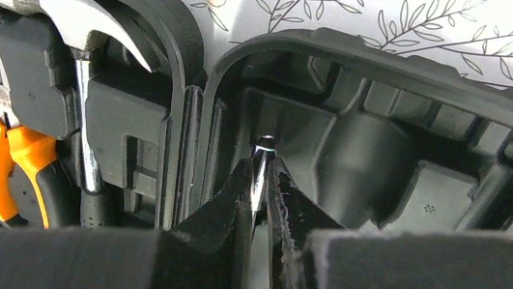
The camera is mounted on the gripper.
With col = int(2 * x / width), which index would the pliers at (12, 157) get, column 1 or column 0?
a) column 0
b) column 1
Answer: a
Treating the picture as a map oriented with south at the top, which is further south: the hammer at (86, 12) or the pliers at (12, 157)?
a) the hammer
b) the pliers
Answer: a
